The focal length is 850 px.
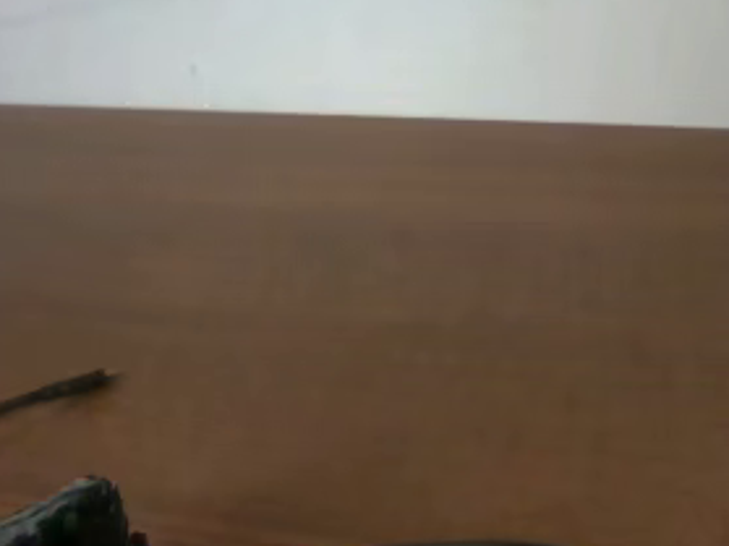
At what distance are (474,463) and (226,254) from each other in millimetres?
221

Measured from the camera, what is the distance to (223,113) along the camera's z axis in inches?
27.10

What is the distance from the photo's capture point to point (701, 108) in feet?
1.883

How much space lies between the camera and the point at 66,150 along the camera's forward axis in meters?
0.655

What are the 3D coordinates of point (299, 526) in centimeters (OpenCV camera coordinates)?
(-2.2, 9.2, 32.7)

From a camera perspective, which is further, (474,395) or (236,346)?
(236,346)

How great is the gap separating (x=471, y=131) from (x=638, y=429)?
0.323 m

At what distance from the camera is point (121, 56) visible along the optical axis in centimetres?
69.6

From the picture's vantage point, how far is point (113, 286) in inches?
19.19

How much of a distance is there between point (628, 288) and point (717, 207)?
0.105 metres

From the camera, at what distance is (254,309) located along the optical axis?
0.453 m

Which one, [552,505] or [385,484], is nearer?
[552,505]

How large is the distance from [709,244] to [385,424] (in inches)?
8.46

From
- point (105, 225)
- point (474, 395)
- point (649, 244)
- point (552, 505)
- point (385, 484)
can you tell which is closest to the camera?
point (552, 505)

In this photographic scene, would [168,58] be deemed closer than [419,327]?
No

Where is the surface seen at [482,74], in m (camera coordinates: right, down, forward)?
(0.086, -0.146, 0.613)

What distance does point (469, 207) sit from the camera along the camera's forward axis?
0.517 meters

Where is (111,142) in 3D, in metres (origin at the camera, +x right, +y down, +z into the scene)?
(-0.179, -0.096, 0.662)

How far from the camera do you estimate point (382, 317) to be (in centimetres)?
43.1

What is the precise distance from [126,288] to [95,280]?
0.021 m

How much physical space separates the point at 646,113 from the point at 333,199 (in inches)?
9.32

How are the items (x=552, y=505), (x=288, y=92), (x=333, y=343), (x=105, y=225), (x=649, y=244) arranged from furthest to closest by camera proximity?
(x=288, y=92), (x=105, y=225), (x=649, y=244), (x=333, y=343), (x=552, y=505)

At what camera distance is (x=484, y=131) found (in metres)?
0.611
